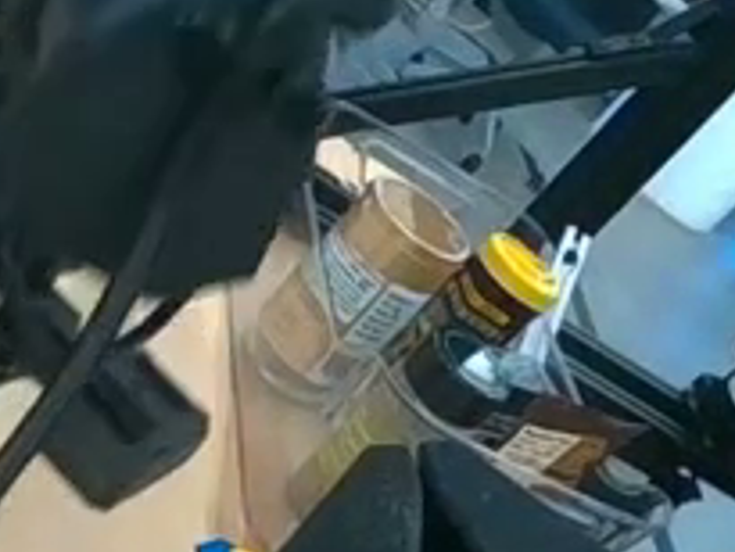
Q1. Going by depth from the camera, is the spot at pixel (596, 159) the nearer one relative to the spot at pixel (650, 252)?
A. No B. Yes
A1. B

Q2. closest to cam between the spot at pixel (482, 102) and the spot at pixel (48, 349)?
A. the spot at pixel (482, 102) B. the spot at pixel (48, 349)
A2. B

Q3. What is the Euclidean distance between the spot at pixel (202, 353) and the spot at pixel (87, 87)?
A. 35.8cm B. 17.7cm
A3. A

Q4. Which of these two is further from the camera: the spot at pixel (87, 87), the spot at pixel (202, 353)?
A. the spot at pixel (87, 87) B. the spot at pixel (202, 353)
A4. B

Q5. What depth would a depth sensor at the camera report for the spot at pixel (356, 453)?
A. 24.1cm B. 108.9cm C. 51.3cm D. 231.3cm
A5. C

Q6. Tell me how far it is between the spot at pixel (596, 159) and the spot at pixel (482, 102).
A. 8.3cm B. 18.1cm
A6. A

Q7. Could you work out the distance between the spot at pixel (650, 252) and the spot at pixel (48, 349)?
A. 246.7cm B. 401.8cm
A7. B

